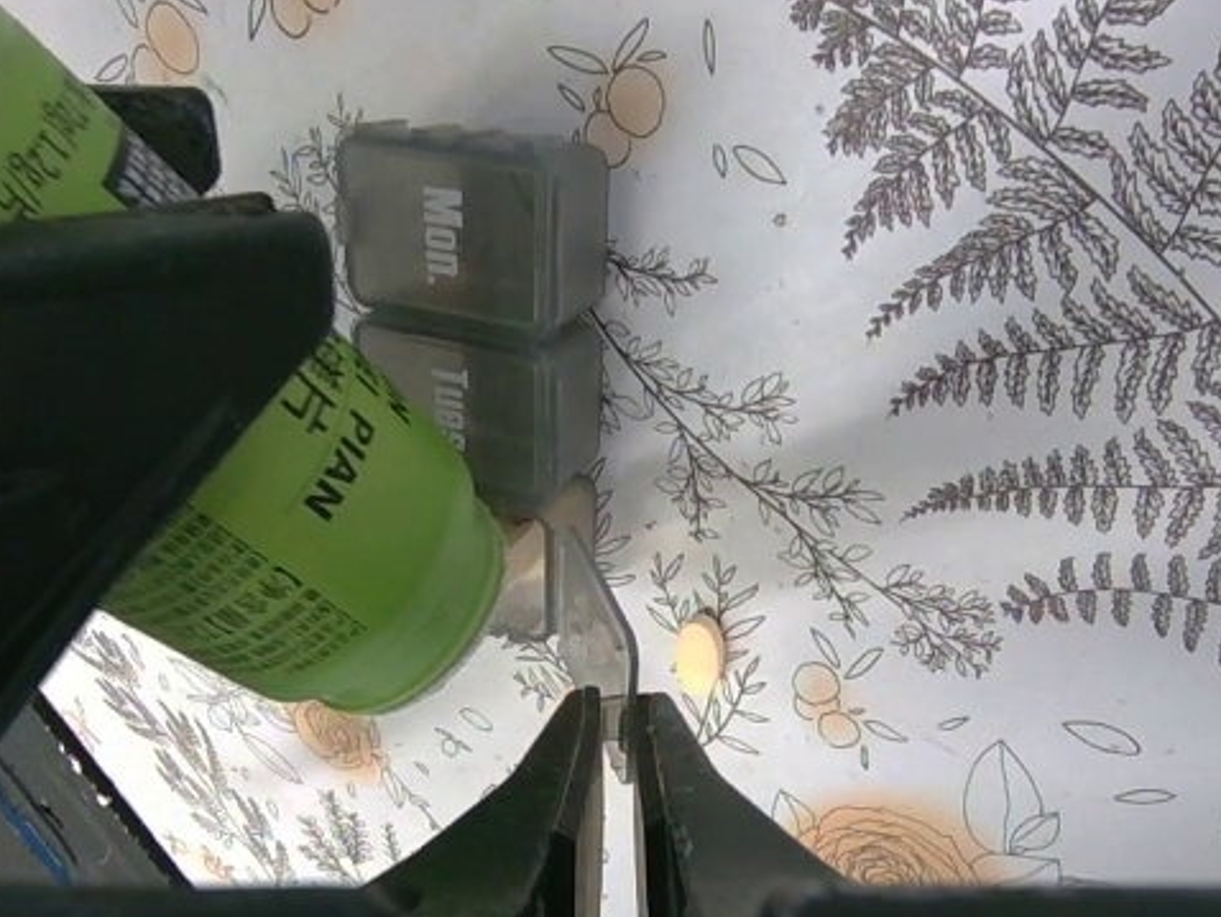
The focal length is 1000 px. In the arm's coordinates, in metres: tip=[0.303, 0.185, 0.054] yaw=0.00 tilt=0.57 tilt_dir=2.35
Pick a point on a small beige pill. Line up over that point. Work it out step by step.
Small beige pill: pixel (703, 650)
Spot straight below the gripper: (720, 585)
Error right in the picture ≈ -0.002 m
Error up in the picture ≈ -0.015 m
Picture right, in the arm's axes = (cos(yaw), sin(yaw)) = (cos(0.00), sin(0.00)) = (1.000, 0.000)
Picture up, in the arm's axes = (-sin(yaw), cos(yaw)) = (0.000, 1.000)
Move = error right × picture right + error up × picture up = -0.002 × (1.000, 0.000) + (-0.015) × (0.000, 1.000) = (-0.002, -0.015) m
Target = tip + move = (0.303, 0.185) + (-0.002, -0.015) = (0.301, 0.170) m
Distance to move = √((-0.002)² + (-0.015)²) = 0.015 m
Lined up already (within 0.02 m)? 0.015 < 0.02, so yes
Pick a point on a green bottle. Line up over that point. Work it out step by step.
Green bottle: pixel (328, 568)
Spot straight below the gripper: (720, 585)
Error right in the picture ≈ -0.030 m
Error up in the picture ≈ 0.029 m
Picture right, in the arm's axes = (cos(yaw), sin(yaw)) = (cos(0.00), sin(0.00)) = (1.000, 0.000)
Picture up, in the arm's axes = (-sin(yaw), cos(yaw)) = (0.000, 1.000)
Move = error right × picture right + error up × picture up = -0.030 × (1.000, 0.000) + 0.029 × (0.000, 1.000) = (-0.030, 0.029) m
Target = tip + move = (0.303, 0.185) + (-0.030, 0.029) = (0.273, 0.214) m
Distance to move = √((-0.030)² + 0.029²) = 0.042 m
Lined up already (within 0.02 m)? 0.042 ≥ 0.02, so no
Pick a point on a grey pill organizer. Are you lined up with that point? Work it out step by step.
Grey pill organizer: pixel (476, 233)
Spot straight below the gripper: (720, 585)
Error right in the picture ≈ -0.033 m
Error up in the picture ≈ 0.064 m
Picture right, in the arm's axes = (cos(yaw), sin(yaw)) = (cos(0.00), sin(0.00)) = (1.000, 0.000)
Picture up, in the arm's axes = (-sin(yaw), cos(yaw)) = (0.000, 1.000)
Move = error right × picture right + error up × picture up = -0.033 × (1.000, 0.000) + 0.064 × (0.000, 1.000) = (-0.033, 0.064) m
Target = tip + move = (0.303, 0.185) + (-0.033, 0.064) = (0.270, 0.249) m
Distance to move = √((-0.033)² + 0.064²) = 0.072 m
Lined up (within 0.02 m)? 0.072 ≥ 0.02, so no
